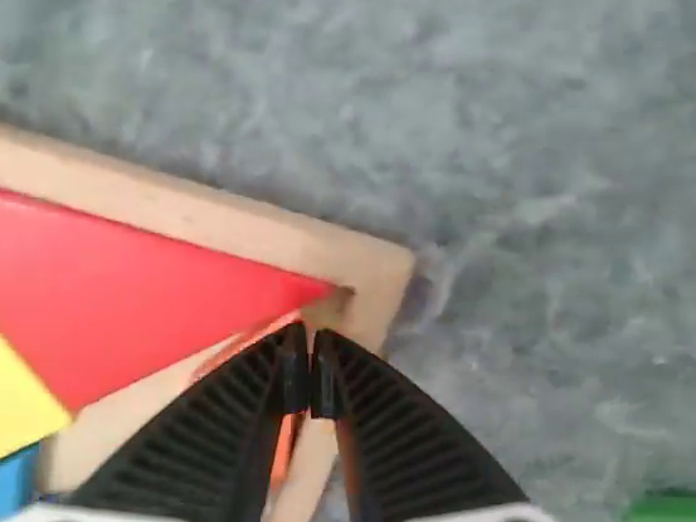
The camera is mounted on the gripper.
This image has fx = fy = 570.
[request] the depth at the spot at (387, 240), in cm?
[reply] around 13.3 cm
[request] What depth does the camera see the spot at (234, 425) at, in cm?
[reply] around 9.6 cm
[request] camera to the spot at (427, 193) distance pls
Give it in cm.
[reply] around 12.8 cm
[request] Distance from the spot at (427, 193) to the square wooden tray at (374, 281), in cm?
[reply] around 2.3 cm
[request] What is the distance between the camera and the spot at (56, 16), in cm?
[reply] around 11.9 cm
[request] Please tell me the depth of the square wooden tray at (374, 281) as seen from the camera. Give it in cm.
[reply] around 12.4 cm
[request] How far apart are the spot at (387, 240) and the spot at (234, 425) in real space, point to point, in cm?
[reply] around 5.6 cm
